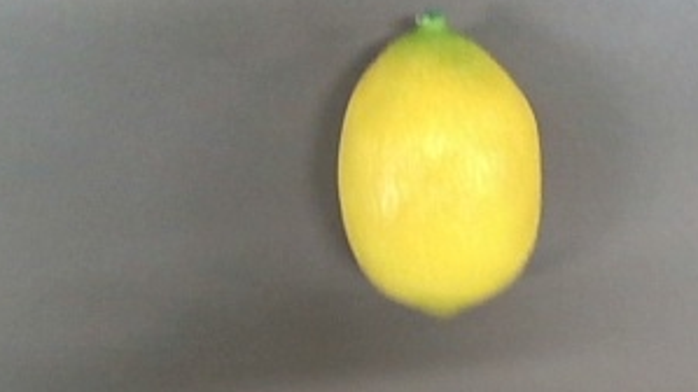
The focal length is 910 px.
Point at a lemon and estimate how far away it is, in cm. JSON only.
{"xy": [442, 159], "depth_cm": 25.5}
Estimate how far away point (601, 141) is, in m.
0.312
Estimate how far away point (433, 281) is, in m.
0.273
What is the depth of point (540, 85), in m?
0.304
